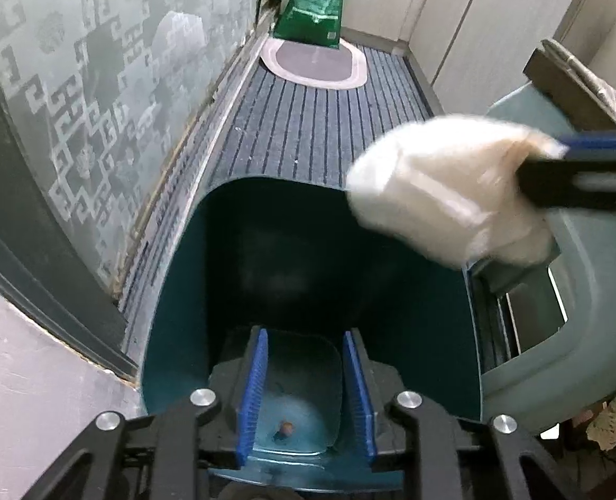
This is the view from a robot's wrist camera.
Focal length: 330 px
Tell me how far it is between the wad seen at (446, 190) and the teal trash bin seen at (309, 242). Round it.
The segment joining the wad seen at (446, 190) and the teal trash bin seen at (309, 242) has a length of 23 centimeters.
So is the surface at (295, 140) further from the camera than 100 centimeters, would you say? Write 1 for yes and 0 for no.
0
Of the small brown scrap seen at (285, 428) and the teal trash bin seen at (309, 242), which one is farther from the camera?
Between the small brown scrap seen at (285, 428) and the teal trash bin seen at (309, 242), the one that lies farther from the camera is the small brown scrap.
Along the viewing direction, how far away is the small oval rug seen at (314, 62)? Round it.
The z-distance from the camera to the small oval rug seen at (314, 62) is 101 centimeters.
